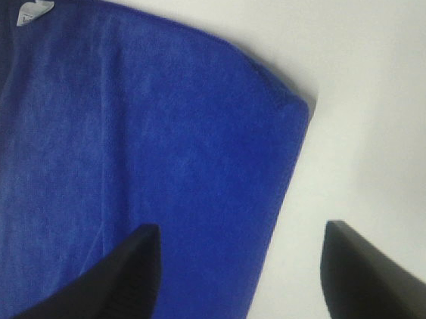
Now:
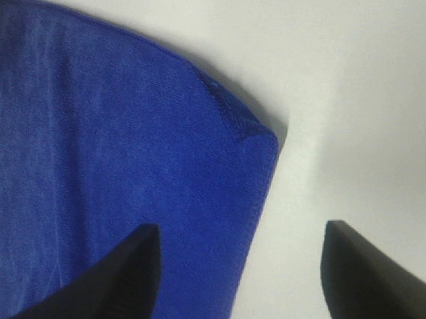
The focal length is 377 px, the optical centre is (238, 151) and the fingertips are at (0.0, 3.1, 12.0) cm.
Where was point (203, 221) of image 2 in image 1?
[239, 186]
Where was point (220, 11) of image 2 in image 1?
[261, 5]
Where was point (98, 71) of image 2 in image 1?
[149, 59]
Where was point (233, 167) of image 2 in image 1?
[268, 136]
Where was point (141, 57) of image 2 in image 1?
[188, 45]
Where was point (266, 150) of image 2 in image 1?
[298, 120]
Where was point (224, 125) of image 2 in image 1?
[261, 99]
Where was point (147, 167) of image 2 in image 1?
[189, 141]
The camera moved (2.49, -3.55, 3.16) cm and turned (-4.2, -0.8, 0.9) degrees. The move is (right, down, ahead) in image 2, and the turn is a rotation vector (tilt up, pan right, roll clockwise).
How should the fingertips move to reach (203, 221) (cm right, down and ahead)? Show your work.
Same point in image 1: (239, 186)
Lens distortion: small
With the camera's turn undone = (239, 186) rotated by (4.2, 0.8, -0.9) degrees = (245, 158)
Disparity in y = 158 - 221 = -63 px
Pixels from centre = 158 - 151 = 7 px
Depth = (focal length × move down - pixels from centre × move ahead) / disparity = (377 × (-3.55) - 7 × 3.16) / (-63) = (-1338.35 - 22.12) / (-63) = -1360.47 / (-63) = 21.6 cm
Right of the camera = (x - centre x) × depth / focal length = (203 - 238) × 21.6 / 377 = -2.0 cm
Down from the camera = (y - centre y) × depth / focal length = (221 - 151) × 21.6 / 377 = 4.0 cm
From the fingertips = (right, down, depth) - fingertips = (-2.0, 4.0, 21.6) - (0.0, 3.1, 12.0) = (-2.0, 0.9, 9.6) cm
Is that point where the fingertips would close? no
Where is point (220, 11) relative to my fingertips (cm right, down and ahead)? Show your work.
Same point in image 1: (261, 5)
Lens distortion: small
With the camera's turn undone = (261, 5) rotated by (4.2, 0.8, -0.9) degrees = (265, -28)
Disparity in x = 265 - 220 = 45 px
Pixels from centre = 265 - 238 = 27 px
Depth = (focal length × move right - pixels from centre × move ahead) / disparity = (377 × 2.49 - 27 × 3.16) / 45 = (938.73 - 85.32) / 45 = 853.41 / 45 = 19.0 cm
Right of the camera = (x - centre x) × depth / focal length = (220 - 238) × 19.0 / 377 = -0.9 cm
Down from the camera = (y - centre y) × depth / focal length = (11 - 151) × 19.0 / 377 = -7.1 cm
From the fingertips = (right, down, depth) - fingertips = (-0.9, -7.1, 19.0) - (0.0, 3.1, 12.0) = (-0.9, -10.2, 7.0) cm
Is that point where the fingertips would close? no
